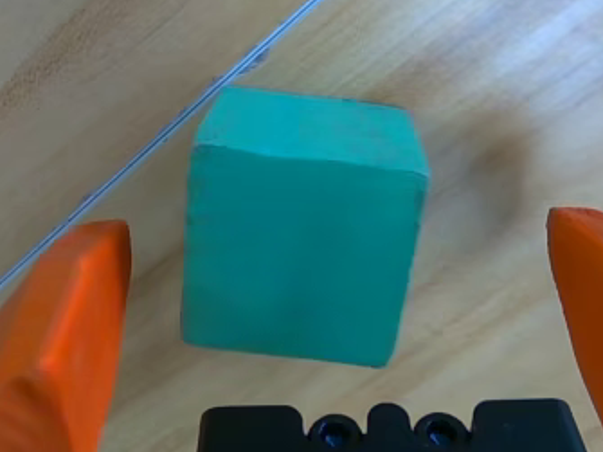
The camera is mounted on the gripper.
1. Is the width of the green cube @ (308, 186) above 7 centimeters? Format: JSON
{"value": false}
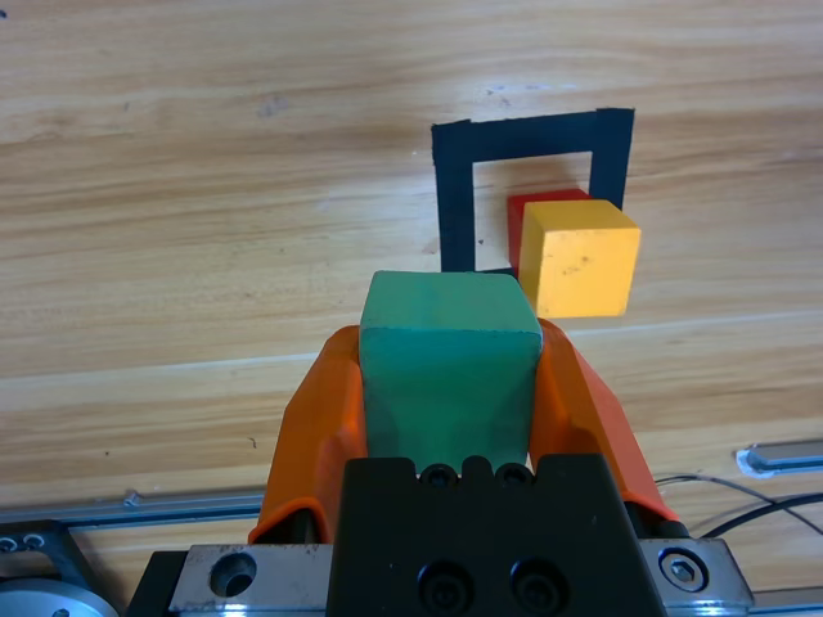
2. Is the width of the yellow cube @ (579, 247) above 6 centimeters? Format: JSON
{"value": false}
